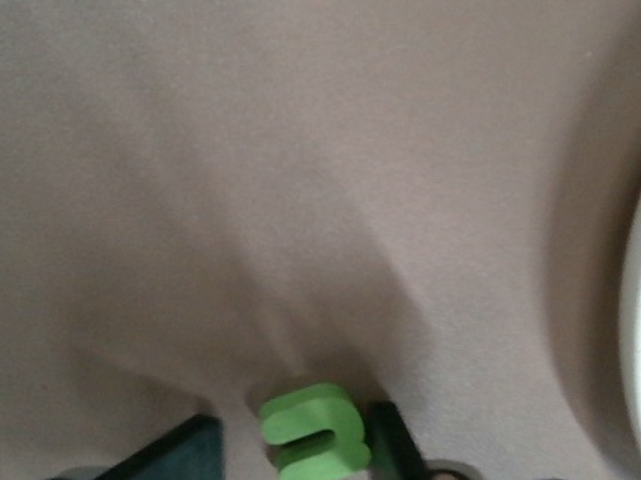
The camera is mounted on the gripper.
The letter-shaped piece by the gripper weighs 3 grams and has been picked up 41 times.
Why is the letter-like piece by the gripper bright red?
It isn't red; the letter-like piece by the gripper is green.
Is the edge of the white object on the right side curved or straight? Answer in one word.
Curved
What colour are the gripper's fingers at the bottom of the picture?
The gripper's fingers are a very dark, blackish green.
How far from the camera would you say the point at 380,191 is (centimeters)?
14.0 cm
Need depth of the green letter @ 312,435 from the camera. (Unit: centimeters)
14.7 cm
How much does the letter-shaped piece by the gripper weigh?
The letter-shaped piece weighs 3 grams.
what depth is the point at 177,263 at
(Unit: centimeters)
13.6 cm
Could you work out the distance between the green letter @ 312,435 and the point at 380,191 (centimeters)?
6.3 cm
